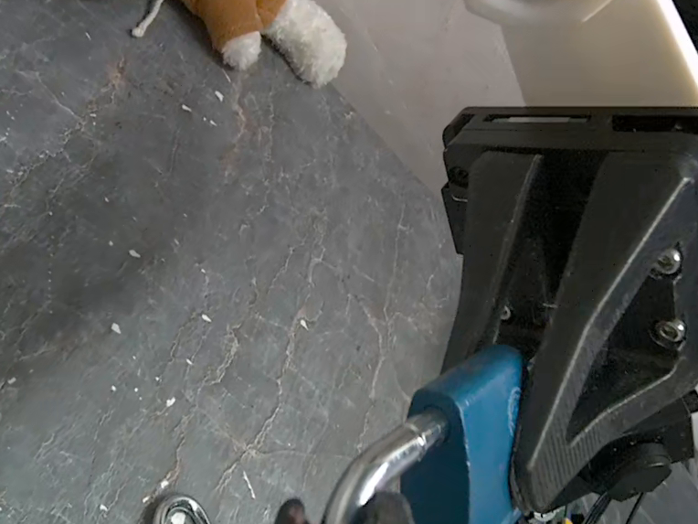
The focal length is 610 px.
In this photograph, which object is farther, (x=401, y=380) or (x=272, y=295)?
(x=401, y=380)

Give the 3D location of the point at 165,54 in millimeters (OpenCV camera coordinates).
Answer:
(-153, -163, 496)

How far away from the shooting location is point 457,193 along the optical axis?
197 mm

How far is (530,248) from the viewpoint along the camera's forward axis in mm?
165

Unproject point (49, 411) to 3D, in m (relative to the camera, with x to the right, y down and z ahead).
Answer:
(-0.139, 0.063, 0.292)

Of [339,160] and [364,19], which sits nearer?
[339,160]

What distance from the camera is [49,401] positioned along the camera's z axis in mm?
295

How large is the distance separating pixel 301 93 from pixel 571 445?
0.526 metres

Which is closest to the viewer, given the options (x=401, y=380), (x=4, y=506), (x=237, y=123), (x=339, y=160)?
(x=4, y=506)

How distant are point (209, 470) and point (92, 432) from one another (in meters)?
0.064

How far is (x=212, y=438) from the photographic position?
1.121 feet

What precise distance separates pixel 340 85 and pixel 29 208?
45.9 centimetres

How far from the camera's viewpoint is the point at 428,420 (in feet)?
0.382

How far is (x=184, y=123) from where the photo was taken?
464mm

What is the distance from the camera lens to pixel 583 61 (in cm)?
16.3

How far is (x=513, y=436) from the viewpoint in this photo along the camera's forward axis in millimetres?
133

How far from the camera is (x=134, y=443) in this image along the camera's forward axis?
0.311m

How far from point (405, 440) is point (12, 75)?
37.8 centimetres

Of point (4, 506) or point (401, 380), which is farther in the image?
point (401, 380)

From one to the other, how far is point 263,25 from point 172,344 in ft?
1.089

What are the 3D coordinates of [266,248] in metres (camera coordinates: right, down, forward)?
(-0.061, -0.012, 0.455)

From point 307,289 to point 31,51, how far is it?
244 mm

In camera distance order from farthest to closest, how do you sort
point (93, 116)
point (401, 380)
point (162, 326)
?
point (401, 380), point (93, 116), point (162, 326)
